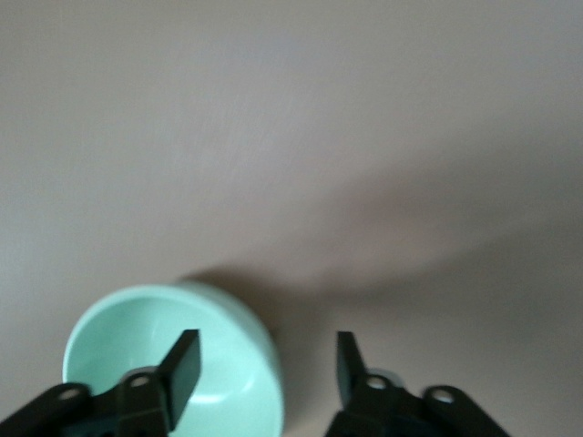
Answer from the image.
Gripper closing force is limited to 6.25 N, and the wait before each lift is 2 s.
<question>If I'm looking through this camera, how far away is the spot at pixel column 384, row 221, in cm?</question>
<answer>21 cm</answer>
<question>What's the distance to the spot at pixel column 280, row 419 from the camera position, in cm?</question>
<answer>19 cm</answer>
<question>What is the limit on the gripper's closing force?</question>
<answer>The closing force is limited to 6.25 N.</answer>
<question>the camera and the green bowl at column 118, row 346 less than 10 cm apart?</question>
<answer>No</answer>
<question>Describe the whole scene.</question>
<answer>A plain grayish surface fills most of the view, with soft shadows spreading across the right side. A glossy mint-green bowl is at the lower left, partly covered by one of two black gripper fingers. The upper part of the scene is empty.</answer>
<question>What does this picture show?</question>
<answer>A mint-green bowl sits on a plain grayish surface, with two black gripper fingers reaching in from the bottom edge.</answer>
